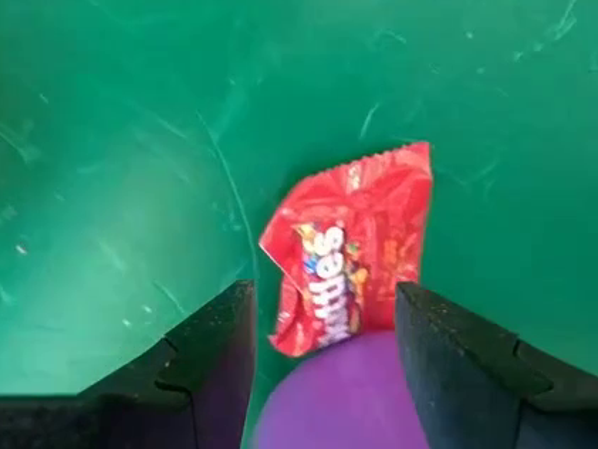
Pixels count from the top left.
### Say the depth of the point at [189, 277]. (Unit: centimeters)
About 17.6 cm from the camera.

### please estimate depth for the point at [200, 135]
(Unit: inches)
Approximately 5.9 in.

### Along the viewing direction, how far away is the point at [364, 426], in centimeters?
Close to 15.4 cm.

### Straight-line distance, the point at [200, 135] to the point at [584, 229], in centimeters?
Just about 16.6 cm.

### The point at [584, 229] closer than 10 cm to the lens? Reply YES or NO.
NO.

